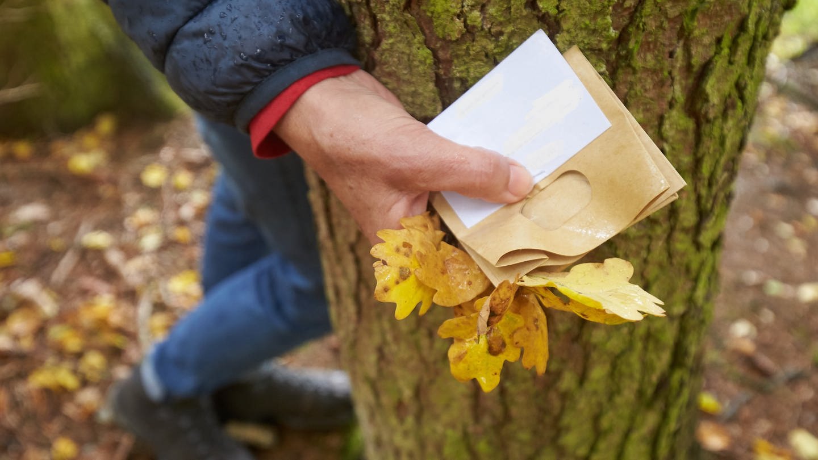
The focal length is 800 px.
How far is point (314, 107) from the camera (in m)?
0.588
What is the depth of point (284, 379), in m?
1.337
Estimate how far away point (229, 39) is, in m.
0.585
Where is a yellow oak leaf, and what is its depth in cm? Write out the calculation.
Position in the image: (601, 288)
Opposite edges: (524, 276), (662, 302)
Apparent size = sqrt((662 - 524)^2 + (302 - 276)^2) = 140 px
Physical size: about 9.3 cm
Depth = focal length * physical size / apparent size = 800 * 9.3 / 140 = 53.1 cm
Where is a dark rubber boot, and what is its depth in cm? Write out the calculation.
Position in the image: (289, 398)
Opposite edges: (213, 396), (351, 400)
Apparent size = sqrt((351 - 213)^2 + (400 - 396)^2) = 138 px
Physical size: about 22.7 cm
Depth = focal length * physical size / apparent size = 800 * 22.7 / 138 = 131.6 cm
